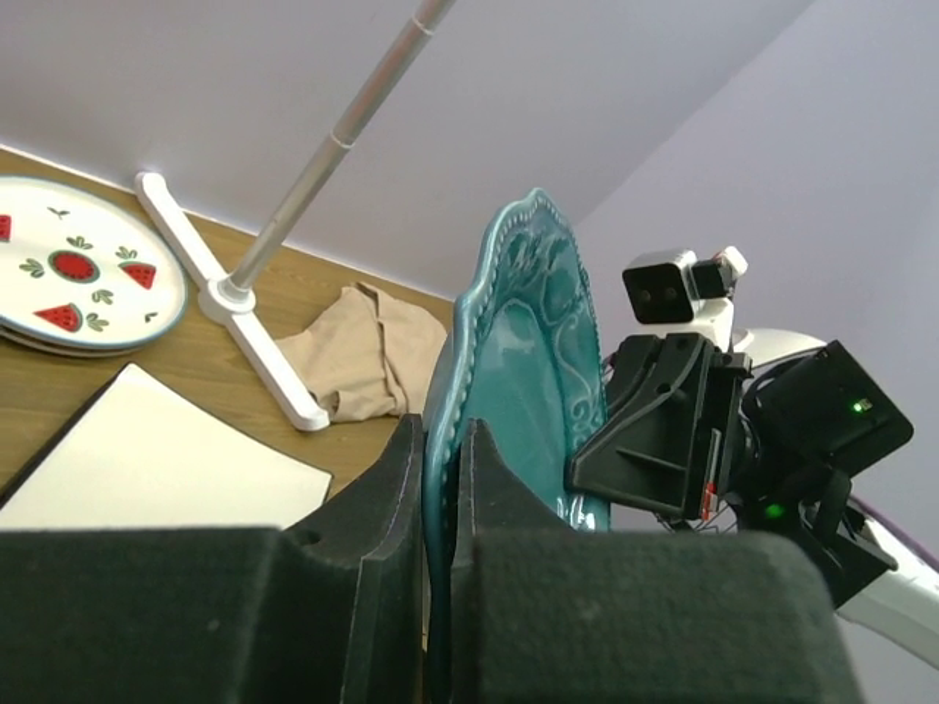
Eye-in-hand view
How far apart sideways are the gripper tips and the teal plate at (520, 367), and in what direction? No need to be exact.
Right 2cm.
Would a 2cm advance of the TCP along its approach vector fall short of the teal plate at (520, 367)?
Yes.
